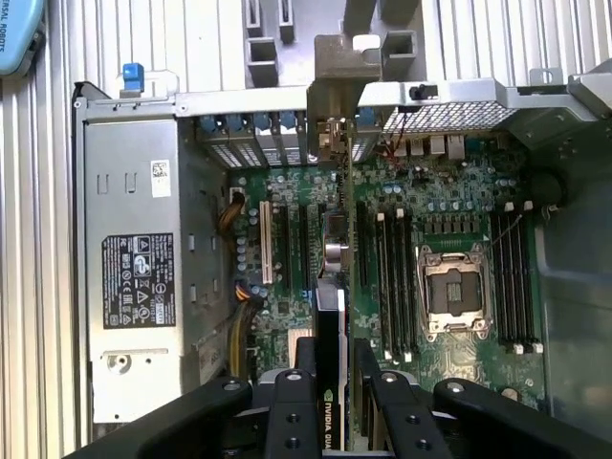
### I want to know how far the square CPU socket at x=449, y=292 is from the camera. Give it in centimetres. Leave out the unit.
39.9

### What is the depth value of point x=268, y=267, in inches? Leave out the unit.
15.3

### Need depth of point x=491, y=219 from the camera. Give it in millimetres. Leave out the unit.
403

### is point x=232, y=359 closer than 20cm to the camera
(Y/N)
N

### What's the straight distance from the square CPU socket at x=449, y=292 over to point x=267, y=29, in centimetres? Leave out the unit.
35.5

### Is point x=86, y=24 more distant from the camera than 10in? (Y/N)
Y

